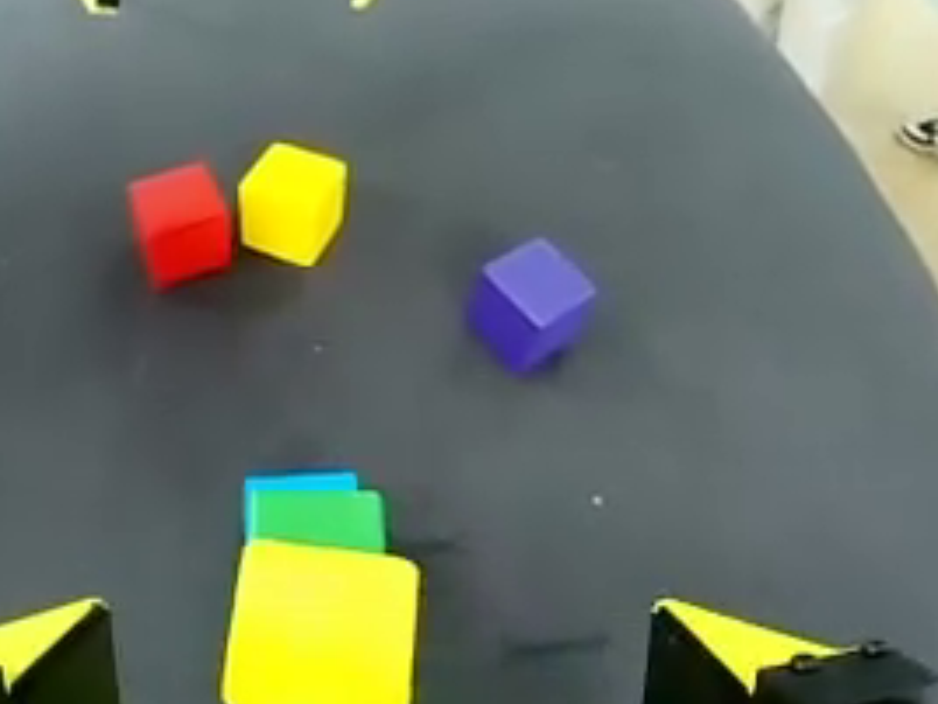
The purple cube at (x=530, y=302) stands 29 millimeters high.
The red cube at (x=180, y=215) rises 28 millimeters from the table.
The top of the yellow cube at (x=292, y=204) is 29 millimeters above the table.
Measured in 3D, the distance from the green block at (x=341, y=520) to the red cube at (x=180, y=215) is 144 millimeters.
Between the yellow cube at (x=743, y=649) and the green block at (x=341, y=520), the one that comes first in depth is the yellow cube.
